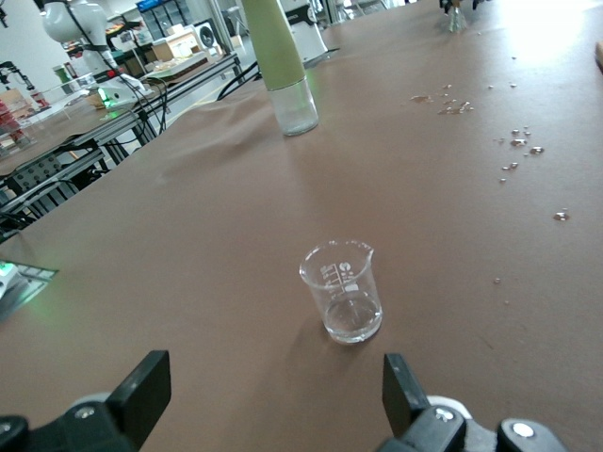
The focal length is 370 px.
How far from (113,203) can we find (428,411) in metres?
0.666

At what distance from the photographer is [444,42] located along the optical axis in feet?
2.762

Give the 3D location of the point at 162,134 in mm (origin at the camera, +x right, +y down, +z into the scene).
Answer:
(-363, -240, 932)

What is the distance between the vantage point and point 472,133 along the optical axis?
1.508ft

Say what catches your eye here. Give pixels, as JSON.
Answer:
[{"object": "small clear glass beaker", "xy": [343, 293]}]

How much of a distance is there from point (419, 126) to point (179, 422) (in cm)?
46.3

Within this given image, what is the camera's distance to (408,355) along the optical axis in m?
0.243

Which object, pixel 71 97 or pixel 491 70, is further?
pixel 71 97

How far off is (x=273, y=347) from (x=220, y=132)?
61.9 cm

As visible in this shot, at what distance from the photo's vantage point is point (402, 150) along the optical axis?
47.8 cm

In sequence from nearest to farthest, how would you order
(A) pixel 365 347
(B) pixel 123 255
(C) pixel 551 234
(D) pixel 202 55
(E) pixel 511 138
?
(A) pixel 365 347
(C) pixel 551 234
(E) pixel 511 138
(B) pixel 123 255
(D) pixel 202 55

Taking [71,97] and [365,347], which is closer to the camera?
[365,347]

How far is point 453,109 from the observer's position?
1.749 ft

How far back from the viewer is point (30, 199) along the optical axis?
49.31 inches

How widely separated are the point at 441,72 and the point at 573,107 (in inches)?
11.70

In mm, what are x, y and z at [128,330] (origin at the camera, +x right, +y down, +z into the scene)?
(-169, 100, 350)

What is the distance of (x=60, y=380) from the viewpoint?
0.323 meters

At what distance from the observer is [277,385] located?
0.834 ft
